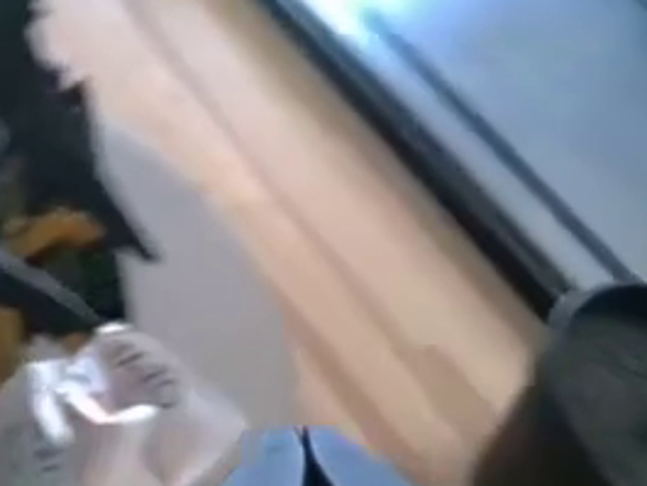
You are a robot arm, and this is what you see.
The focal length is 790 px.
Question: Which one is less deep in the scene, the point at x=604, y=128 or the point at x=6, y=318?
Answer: point at x=6, y=318

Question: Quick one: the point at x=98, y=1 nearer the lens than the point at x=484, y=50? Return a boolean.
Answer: true

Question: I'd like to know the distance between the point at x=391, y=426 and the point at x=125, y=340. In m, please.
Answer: 0.160

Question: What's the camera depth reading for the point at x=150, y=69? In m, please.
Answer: 0.477

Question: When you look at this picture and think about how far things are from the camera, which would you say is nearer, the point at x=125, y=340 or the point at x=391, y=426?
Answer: point at x=125, y=340

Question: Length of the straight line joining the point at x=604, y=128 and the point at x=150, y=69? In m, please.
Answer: 2.056

